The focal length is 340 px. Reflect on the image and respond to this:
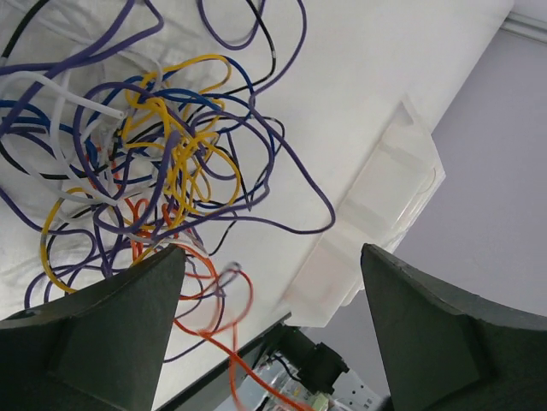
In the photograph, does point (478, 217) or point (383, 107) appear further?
point (478, 217)

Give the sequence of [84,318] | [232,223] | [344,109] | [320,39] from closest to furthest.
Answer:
[84,318], [320,39], [232,223], [344,109]

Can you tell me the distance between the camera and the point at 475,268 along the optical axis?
795 mm

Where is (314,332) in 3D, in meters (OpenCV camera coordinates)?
(0.119, 0.369, 1.017)

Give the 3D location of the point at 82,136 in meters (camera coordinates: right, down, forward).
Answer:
(-0.070, -0.027, 0.120)

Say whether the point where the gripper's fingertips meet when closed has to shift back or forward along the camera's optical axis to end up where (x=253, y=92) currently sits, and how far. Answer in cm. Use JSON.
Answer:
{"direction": "forward", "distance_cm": 3.7}

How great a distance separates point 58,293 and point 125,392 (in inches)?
3.74

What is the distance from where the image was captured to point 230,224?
0.842 ft

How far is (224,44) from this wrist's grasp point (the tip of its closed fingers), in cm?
9.5

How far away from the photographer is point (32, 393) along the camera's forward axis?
0.194 feet

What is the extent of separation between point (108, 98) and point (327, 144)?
22.5 cm

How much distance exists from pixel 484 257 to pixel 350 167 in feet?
1.849

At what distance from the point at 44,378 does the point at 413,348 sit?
8.6 cm

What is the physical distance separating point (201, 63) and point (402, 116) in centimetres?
36.2

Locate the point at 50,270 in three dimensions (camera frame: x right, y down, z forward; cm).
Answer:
(-9.7, 2.5, 14.3)

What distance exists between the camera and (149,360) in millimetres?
105

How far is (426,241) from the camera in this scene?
84.1 cm

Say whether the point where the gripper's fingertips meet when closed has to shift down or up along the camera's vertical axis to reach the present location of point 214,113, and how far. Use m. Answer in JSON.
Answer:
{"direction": "up", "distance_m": 0.063}

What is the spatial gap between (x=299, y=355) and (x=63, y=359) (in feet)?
2.153

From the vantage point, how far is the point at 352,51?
0.252 meters

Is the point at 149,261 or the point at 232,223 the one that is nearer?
the point at 149,261

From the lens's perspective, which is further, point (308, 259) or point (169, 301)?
point (308, 259)

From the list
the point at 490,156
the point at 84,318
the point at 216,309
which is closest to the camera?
the point at 84,318

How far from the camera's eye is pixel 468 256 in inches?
31.47

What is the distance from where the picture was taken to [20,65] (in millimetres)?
97

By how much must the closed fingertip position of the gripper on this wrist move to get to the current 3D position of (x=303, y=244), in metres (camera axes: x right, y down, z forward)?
(0.039, 0.028, 0.303)

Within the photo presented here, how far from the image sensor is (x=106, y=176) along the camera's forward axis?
0.136 meters
